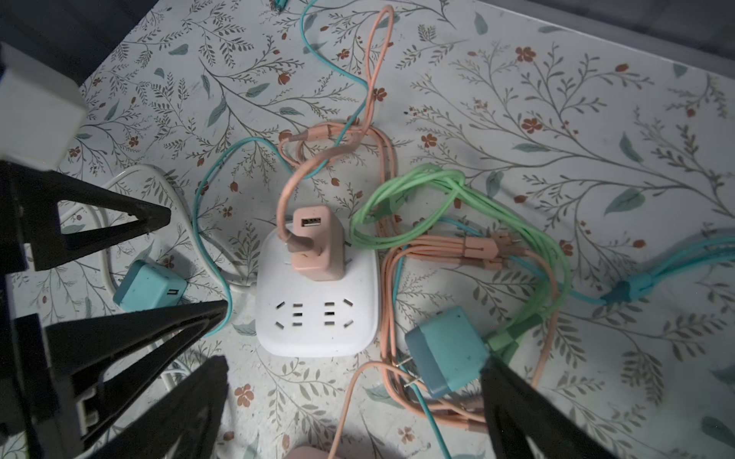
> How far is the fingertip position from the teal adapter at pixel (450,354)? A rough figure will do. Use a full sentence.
The gap between the jaw tips and the teal adapter at pixel (450,354) is about 10 cm.
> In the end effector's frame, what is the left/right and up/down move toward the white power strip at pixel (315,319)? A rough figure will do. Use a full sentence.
The gripper should go 3 cm to the left and 6 cm down.
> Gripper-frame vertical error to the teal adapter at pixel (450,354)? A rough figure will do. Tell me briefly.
Go 6 cm down.
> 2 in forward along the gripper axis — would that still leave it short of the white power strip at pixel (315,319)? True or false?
true
